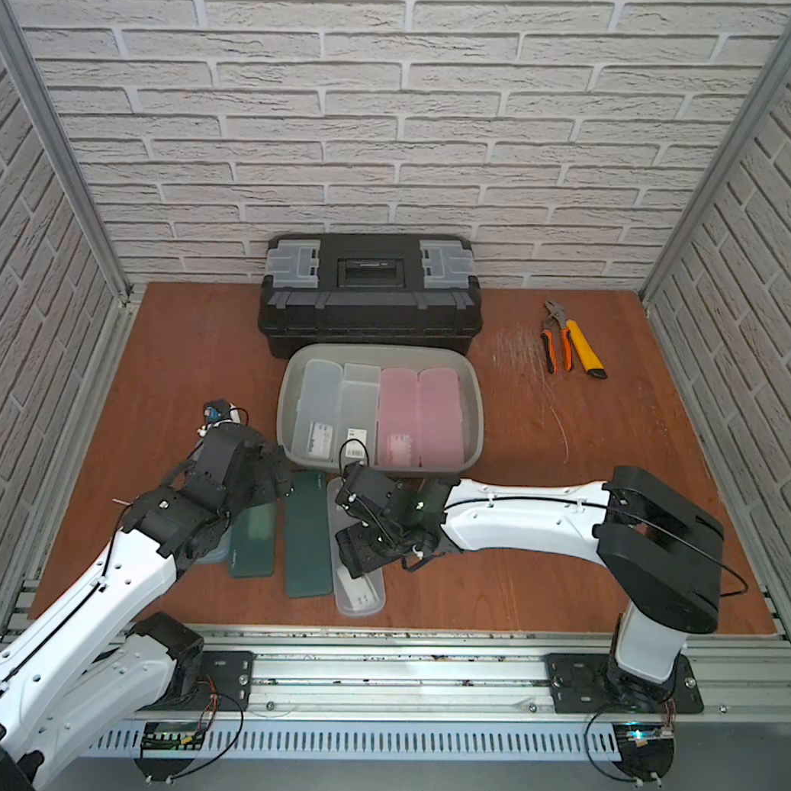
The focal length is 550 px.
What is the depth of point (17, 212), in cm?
89.6
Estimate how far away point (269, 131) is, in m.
0.982
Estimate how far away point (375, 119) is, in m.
0.969
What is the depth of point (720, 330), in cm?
103.1
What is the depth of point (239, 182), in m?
1.068
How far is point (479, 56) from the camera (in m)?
0.880
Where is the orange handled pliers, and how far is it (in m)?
(557, 316), 1.184 m
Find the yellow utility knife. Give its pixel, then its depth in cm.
(593, 367), 109.1 cm
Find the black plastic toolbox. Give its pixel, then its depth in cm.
(327, 289), 98.7 cm
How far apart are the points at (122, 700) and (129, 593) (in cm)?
17.1
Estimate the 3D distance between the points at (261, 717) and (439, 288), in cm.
70.7
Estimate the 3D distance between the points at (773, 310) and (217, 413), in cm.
88.7
